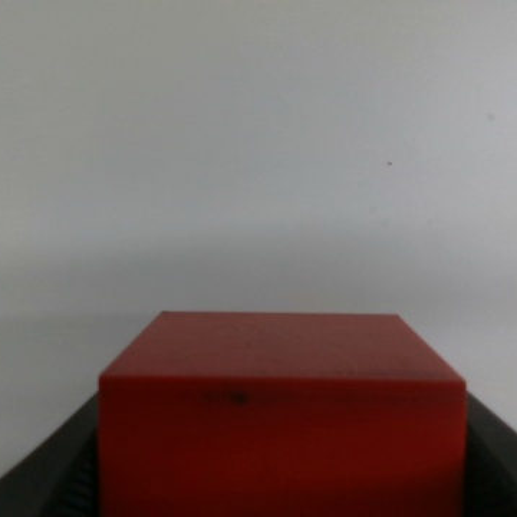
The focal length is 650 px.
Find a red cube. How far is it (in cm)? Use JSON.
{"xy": [280, 414], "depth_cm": 9.7}
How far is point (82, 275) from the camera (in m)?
0.210
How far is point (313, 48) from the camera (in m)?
0.199
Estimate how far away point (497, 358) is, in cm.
20.3
